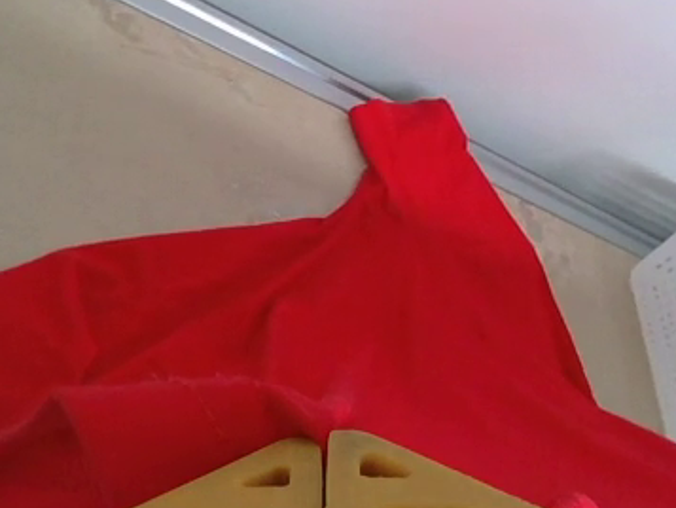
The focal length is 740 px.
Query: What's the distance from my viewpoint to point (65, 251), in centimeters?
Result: around 43.2 cm
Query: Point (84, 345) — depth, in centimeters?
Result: around 41.0 cm
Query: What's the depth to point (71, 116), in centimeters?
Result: around 47.1 cm
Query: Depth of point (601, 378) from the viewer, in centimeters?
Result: around 73.1 cm
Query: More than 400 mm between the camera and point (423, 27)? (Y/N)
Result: Y
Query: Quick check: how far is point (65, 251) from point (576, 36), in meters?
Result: around 0.503 m
